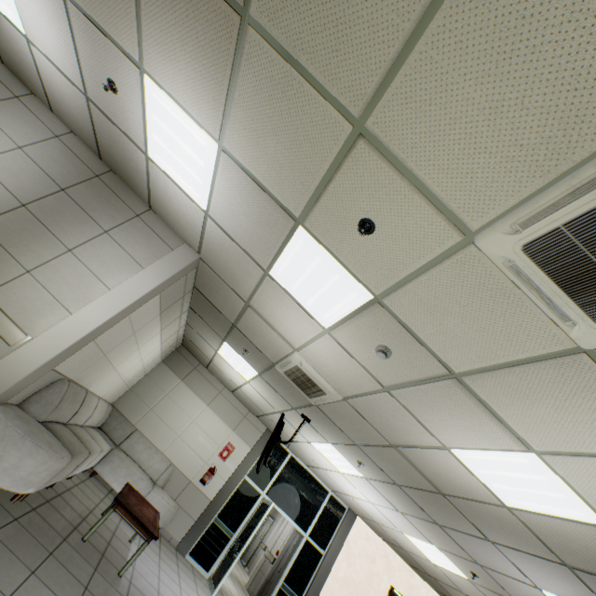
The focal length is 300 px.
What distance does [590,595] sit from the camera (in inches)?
144

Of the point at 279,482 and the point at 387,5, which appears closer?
the point at 387,5

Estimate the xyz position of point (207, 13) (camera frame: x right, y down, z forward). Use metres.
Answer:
(-0.62, -1.93, 2.02)

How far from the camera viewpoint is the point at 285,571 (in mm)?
7480

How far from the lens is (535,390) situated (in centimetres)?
230

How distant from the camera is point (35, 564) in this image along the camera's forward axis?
2723 mm

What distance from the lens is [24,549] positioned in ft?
9.07

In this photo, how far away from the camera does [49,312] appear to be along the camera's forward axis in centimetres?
343

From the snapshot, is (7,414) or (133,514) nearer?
(7,414)

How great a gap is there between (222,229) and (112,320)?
178 centimetres

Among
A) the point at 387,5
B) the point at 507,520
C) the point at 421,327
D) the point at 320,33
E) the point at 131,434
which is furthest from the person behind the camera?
the point at 131,434

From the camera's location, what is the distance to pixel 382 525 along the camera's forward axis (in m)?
7.61

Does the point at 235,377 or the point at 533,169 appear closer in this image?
the point at 533,169

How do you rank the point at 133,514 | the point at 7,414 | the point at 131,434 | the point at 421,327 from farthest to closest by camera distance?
1. the point at 131,434
2. the point at 133,514
3. the point at 7,414
4. the point at 421,327

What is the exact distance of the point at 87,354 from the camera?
3959 millimetres

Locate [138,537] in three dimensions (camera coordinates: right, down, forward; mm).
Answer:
(-2918, 4382, 5445)

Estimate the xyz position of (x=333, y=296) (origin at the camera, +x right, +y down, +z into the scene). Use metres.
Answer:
(0.37, -0.01, 3.08)

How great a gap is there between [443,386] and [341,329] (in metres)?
1.16

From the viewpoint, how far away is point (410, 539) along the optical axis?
6.86 meters

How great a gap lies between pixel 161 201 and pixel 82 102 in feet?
4.70

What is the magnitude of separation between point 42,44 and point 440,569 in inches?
461

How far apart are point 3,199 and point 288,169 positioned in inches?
150

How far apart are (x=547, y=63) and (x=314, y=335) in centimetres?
306
